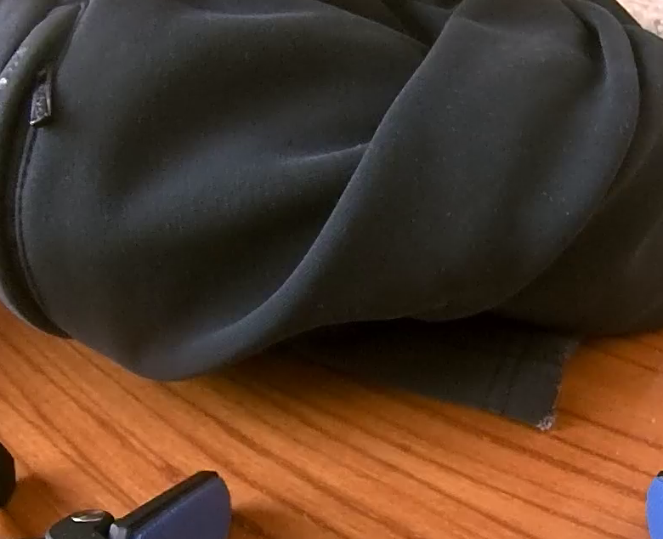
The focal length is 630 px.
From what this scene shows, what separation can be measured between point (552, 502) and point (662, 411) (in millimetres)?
46

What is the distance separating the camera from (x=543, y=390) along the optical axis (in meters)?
0.160

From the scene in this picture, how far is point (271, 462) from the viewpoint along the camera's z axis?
15.3 cm

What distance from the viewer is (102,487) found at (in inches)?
5.95

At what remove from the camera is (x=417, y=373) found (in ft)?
0.561

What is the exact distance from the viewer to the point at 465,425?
0.157m

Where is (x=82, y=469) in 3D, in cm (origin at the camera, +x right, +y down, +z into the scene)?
(-7.0, 5.2, 15.7)

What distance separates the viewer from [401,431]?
0.158 meters

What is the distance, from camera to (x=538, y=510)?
13.2cm

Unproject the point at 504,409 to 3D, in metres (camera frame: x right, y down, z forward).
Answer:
(0.045, 0.036, 0.158)

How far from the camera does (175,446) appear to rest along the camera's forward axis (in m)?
0.161

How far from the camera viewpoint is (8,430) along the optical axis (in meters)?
0.171

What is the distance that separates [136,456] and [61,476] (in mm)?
23

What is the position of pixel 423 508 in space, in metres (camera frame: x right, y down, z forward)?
(0.020, 0.055, 0.137)

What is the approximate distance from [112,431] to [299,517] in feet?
0.207
